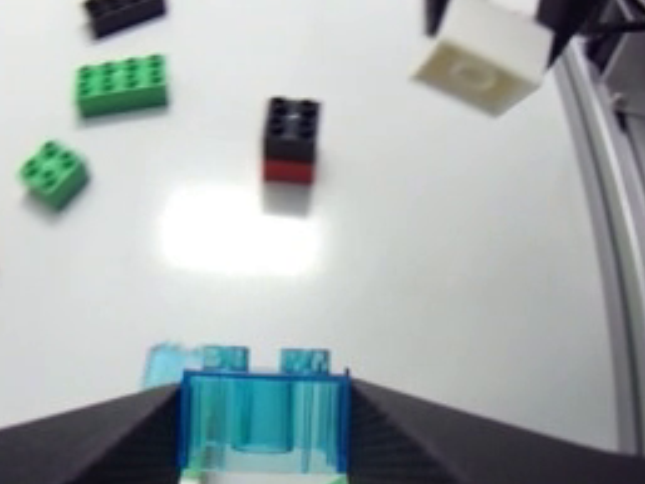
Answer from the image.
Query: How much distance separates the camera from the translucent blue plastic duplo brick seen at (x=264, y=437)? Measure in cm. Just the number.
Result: 10.0
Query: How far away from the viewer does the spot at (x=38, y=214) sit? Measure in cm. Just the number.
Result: 30.8
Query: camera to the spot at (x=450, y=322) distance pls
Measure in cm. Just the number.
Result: 29.4
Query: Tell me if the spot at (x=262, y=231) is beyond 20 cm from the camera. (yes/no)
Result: Yes
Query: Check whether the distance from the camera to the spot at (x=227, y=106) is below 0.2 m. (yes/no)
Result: No
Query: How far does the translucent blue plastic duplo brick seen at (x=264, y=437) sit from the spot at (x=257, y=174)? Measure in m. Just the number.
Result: 0.248
